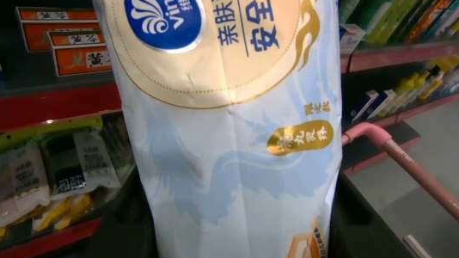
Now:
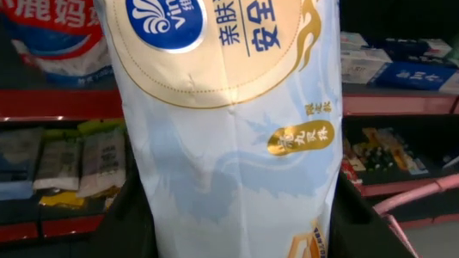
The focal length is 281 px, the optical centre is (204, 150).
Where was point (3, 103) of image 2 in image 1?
out of view
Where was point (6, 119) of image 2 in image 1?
out of view
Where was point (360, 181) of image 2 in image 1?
hidden
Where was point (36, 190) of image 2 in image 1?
out of view
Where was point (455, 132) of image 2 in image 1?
[354, 88]
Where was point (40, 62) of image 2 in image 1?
out of view
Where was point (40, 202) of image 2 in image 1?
out of view
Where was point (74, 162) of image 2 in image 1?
out of view
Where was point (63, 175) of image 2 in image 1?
out of view
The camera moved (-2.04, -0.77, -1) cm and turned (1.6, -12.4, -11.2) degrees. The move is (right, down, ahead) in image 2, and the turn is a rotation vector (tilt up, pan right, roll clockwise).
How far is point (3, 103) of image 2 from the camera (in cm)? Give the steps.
Match in image 1: out of view, so can't triangulate
Depth by eye ~ 34.4 cm
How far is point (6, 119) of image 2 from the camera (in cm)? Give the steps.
Match in image 1: out of view, so can't triangulate
Depth by eye ~ 35.2 cm
